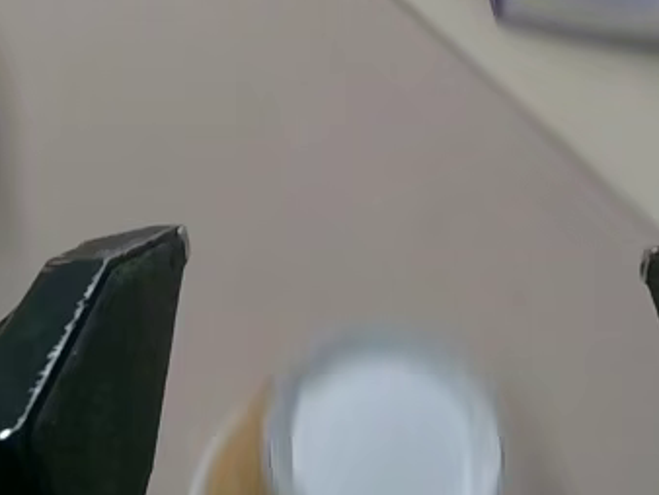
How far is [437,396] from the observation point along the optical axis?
178 millimetres

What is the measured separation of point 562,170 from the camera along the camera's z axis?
12.88 inches

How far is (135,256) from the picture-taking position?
0.08m

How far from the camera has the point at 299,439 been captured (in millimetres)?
166

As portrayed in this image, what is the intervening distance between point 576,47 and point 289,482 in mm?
284

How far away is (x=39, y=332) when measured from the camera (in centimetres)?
6.8

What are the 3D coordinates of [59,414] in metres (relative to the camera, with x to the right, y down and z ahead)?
(-0.022, 0.013, 0.063)

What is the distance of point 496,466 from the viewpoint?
0.563ft

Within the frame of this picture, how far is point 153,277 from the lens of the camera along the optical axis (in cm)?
8.8

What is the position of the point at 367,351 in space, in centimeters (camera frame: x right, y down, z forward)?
(0.9, 2.4, 18.0)

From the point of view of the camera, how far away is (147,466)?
0.278 ft

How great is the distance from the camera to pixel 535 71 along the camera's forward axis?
0.35 m

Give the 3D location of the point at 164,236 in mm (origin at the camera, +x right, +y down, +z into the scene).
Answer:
(-20, -1, 94)

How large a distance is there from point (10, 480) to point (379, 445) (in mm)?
117
